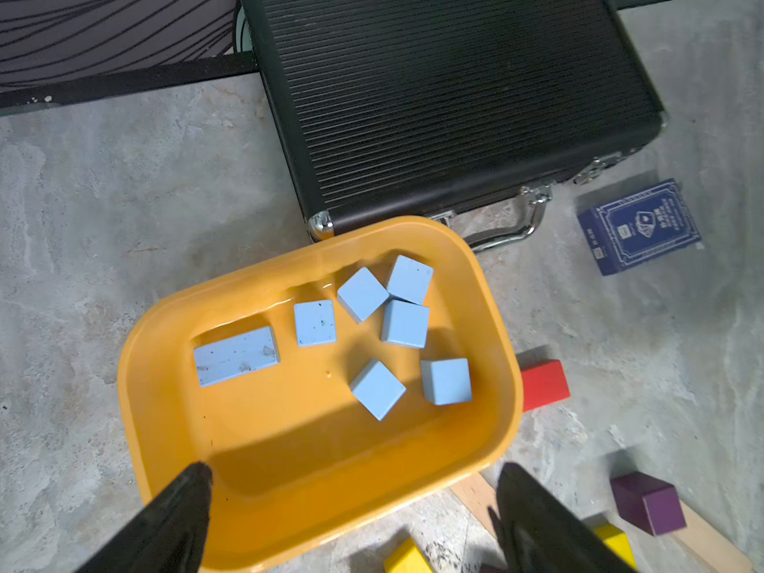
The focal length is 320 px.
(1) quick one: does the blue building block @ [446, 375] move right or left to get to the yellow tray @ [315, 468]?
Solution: Left
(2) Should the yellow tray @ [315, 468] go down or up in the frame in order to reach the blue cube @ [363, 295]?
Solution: Up
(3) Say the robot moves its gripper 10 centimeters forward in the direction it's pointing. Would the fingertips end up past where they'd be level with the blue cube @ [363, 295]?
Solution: No
